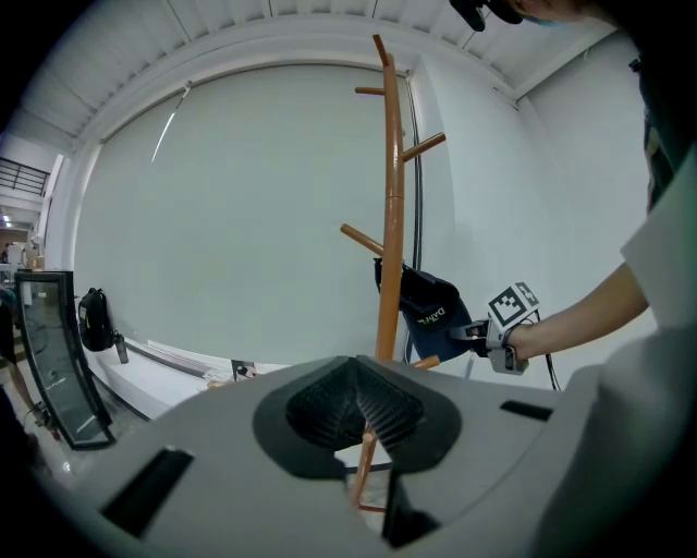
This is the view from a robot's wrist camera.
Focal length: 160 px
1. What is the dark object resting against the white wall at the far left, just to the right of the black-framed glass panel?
It appears to be a black backpack.
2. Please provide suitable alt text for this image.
A person uses a hand-held gripper to hold a dark blue cap next to a brown coat stand.
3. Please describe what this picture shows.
A wide-angle view from a gripper shows a brown coat stand in a white room, with a person's arm at the right holding a device that grips a dark blue cap beside the stand.
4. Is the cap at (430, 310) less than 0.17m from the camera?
No
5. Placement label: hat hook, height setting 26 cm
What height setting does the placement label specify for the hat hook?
The label specifies a height setting of 26 cm.
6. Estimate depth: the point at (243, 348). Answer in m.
0.686
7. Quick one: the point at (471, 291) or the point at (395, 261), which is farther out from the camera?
point at (471, 291)
